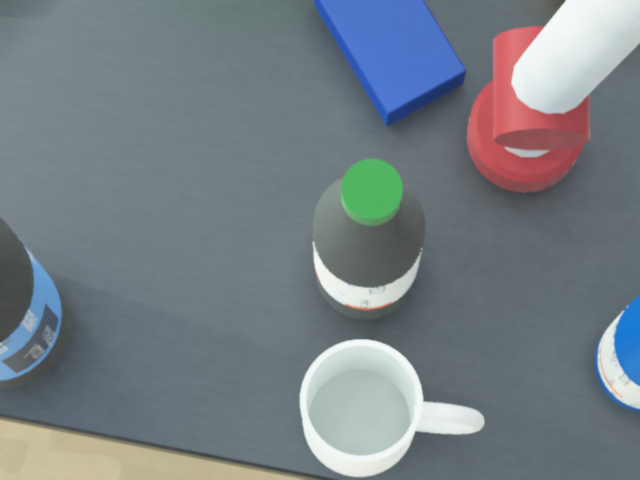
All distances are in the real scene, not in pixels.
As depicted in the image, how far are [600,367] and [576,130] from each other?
0.161 meters

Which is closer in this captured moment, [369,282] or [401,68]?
[369,282]

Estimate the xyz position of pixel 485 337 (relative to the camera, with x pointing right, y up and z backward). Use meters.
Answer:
(0.098, -0.058, -1.242)

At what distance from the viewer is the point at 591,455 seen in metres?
1.229

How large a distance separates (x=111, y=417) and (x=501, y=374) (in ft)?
0.759

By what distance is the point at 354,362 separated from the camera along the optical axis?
3.946 ft

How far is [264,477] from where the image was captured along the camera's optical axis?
1873mm

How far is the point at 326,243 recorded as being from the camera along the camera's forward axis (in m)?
1.101

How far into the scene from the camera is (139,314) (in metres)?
1.247

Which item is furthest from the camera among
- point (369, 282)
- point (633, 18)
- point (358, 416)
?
point (358, 416)

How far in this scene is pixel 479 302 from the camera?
4.089ft

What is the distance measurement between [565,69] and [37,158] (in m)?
0.366

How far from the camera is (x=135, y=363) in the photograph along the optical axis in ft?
4.072

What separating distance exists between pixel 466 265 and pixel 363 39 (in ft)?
0.485

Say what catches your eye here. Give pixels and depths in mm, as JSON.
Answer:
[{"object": "mug", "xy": [370, 408], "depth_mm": 1231}]

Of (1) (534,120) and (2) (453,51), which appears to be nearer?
(1) (534,120)

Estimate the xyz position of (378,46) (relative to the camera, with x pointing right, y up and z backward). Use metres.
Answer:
(0.035, 0.115, -1.243)

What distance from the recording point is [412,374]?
113.0 centimetres
